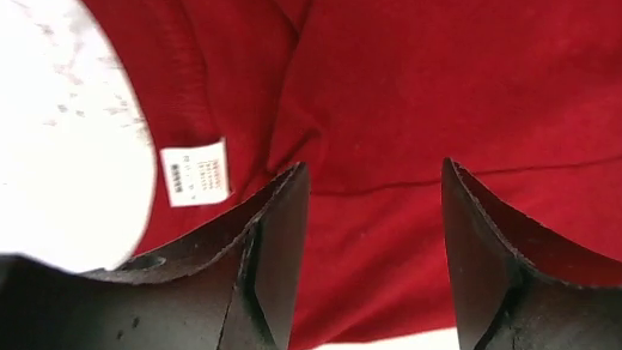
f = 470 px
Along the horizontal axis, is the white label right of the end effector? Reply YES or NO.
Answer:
NO.
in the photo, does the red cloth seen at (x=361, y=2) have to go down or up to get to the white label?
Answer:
Down.
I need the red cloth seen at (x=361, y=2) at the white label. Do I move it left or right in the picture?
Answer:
Left.
